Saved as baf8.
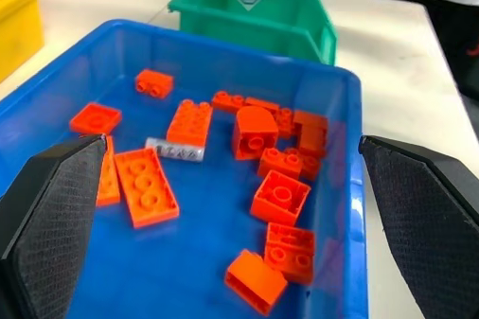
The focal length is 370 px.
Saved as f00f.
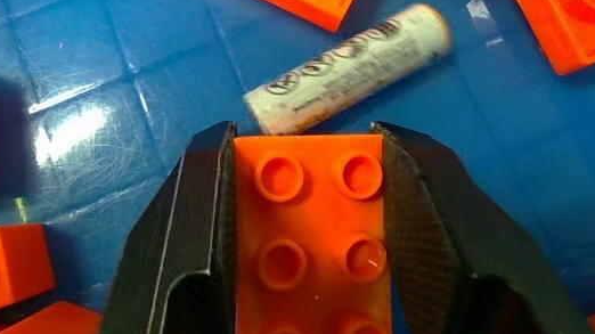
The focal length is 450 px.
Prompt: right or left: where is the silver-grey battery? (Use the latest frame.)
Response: Right

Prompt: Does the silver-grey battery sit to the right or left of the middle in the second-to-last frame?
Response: Left

